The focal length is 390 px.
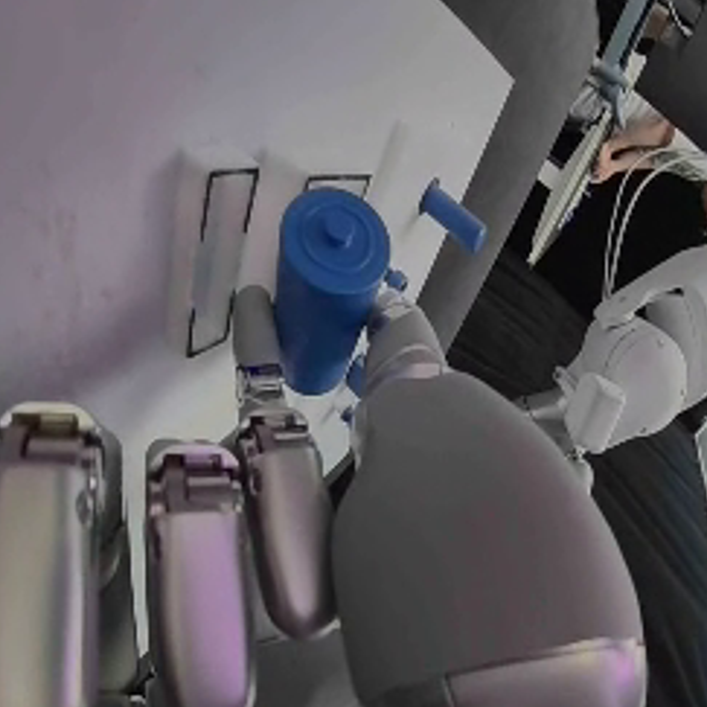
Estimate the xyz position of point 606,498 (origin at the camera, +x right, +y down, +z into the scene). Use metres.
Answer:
(1.070, 0.467, 1.398)

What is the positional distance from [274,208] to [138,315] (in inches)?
2.04

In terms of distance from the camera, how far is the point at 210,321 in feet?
0.426

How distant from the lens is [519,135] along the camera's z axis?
0.384 m

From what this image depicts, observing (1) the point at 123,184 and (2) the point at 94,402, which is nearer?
(1) the point at 123,184

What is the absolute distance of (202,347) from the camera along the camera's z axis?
13.2cm

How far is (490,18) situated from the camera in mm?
202

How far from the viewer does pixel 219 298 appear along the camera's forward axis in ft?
0.417

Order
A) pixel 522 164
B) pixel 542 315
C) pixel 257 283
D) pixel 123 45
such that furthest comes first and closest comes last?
pixel 542 315
pixel 522 164
pixel 257 283
pixel 123 45

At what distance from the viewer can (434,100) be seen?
0.195 meters

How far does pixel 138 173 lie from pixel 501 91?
274 millimetres

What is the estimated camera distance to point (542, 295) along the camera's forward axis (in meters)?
2.358

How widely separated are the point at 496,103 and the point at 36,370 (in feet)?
1.016

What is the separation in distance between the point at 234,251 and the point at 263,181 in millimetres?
20

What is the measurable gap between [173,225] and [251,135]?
0.034 meters

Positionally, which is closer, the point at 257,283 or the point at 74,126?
the point at 74,126

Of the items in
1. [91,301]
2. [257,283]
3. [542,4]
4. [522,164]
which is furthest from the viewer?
[522,164]

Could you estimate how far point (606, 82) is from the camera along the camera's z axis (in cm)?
101.1

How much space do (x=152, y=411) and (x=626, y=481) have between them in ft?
6.579

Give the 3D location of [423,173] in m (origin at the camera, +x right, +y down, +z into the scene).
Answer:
(0.041, -0.084, 0.219)

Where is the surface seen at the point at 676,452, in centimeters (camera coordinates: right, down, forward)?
(205.1, 45.1, 195.5)

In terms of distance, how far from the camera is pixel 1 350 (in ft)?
0.250

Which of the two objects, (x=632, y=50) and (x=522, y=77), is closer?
(x=522, y=77)
